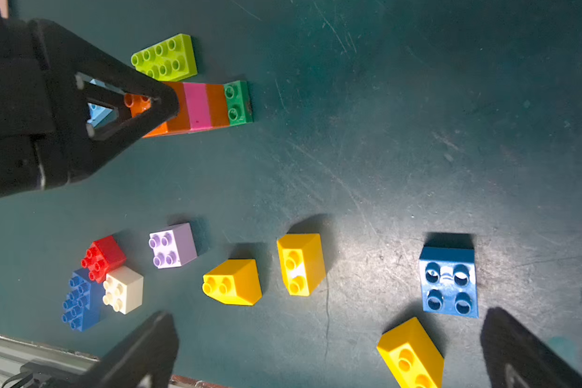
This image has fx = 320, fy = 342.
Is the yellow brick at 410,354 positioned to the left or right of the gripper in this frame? right
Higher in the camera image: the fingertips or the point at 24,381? The fingertips
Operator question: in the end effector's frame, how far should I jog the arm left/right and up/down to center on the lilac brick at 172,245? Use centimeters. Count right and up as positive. [-13.6, -10.9]
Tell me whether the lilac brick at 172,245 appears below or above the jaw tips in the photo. Above
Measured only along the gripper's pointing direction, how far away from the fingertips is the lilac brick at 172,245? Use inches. 6.2
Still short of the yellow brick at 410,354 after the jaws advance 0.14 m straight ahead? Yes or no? No
